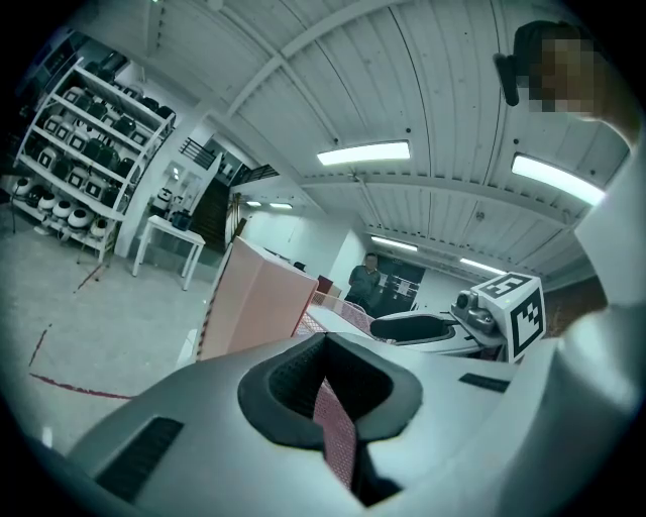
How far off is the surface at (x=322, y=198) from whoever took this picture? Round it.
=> ~3.9 meters
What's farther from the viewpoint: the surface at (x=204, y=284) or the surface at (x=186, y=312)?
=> the surface at (x=204, y=284)
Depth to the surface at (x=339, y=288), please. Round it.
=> ~4.0 meters
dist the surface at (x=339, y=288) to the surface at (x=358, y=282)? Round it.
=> ~1.5 meters
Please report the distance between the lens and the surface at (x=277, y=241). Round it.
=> ~4.8 meters
